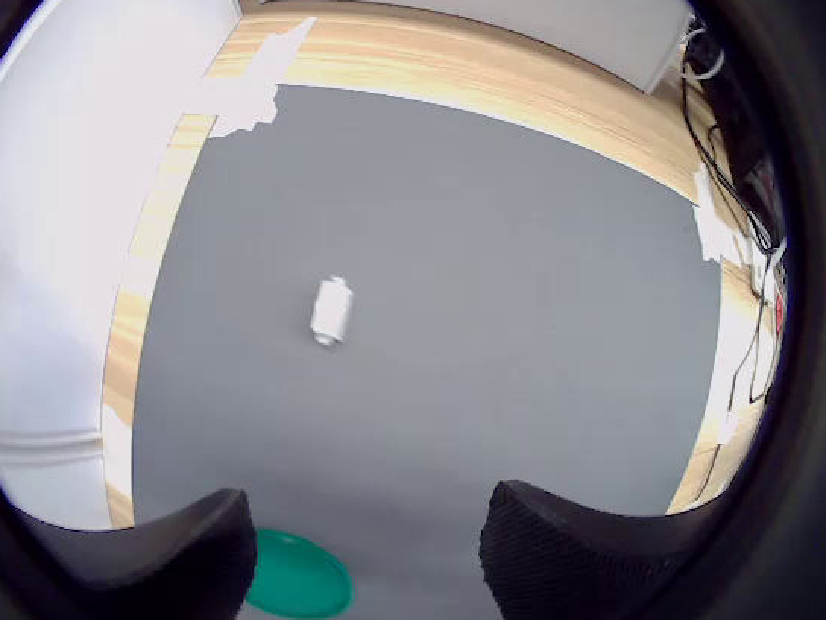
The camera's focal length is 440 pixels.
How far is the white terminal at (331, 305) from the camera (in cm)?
20.7
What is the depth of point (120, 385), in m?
0.216
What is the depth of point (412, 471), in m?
0.193
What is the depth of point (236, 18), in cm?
27.4
